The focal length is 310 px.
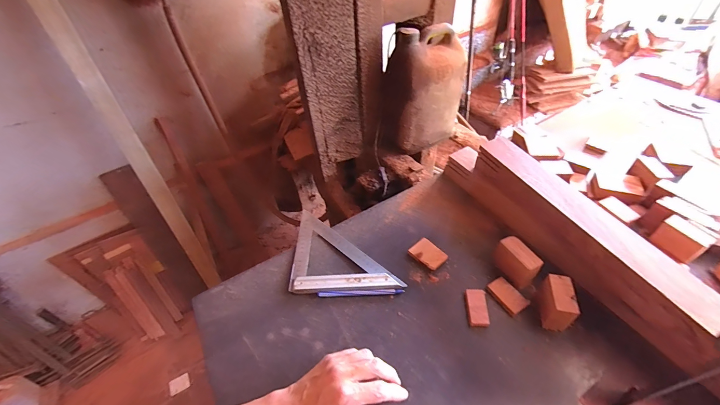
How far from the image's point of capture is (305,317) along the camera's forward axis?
1.614 ft

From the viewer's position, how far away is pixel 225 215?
1.43 m

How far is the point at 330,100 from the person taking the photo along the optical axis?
71.1 cm

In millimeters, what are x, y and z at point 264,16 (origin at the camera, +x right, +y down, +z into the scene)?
(-344, -669, 1127)

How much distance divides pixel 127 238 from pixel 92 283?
29.0cm

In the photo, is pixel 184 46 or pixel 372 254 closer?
pixel 372 254

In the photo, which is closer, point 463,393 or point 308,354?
point 463,393

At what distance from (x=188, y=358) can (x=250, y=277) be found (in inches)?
38.06

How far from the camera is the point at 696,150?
2.253 feet

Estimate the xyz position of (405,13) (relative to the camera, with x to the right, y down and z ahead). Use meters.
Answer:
(0.103, -0.424, 0.703)

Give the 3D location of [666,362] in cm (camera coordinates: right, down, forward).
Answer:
(39.6, 20.7, 40.3)

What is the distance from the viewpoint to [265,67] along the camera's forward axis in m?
1.21

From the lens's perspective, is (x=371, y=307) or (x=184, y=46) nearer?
(x=371, y=307)

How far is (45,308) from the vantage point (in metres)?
1.14

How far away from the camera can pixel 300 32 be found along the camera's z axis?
1.934 feet

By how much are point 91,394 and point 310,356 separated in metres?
1.24

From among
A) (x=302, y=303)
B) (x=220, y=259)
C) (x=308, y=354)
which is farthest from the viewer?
(x=220, y=259)

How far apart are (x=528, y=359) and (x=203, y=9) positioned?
1268mm

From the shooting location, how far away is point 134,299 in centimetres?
118.5

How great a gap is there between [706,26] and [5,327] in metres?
3.65

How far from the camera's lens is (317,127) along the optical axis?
0.74 m

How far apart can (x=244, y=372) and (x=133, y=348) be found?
1.12 metres

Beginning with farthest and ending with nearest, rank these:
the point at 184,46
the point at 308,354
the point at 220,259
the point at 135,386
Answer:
the point at 220,259 → the point at 135,386 → the point at 184,46 → the point at 308,354
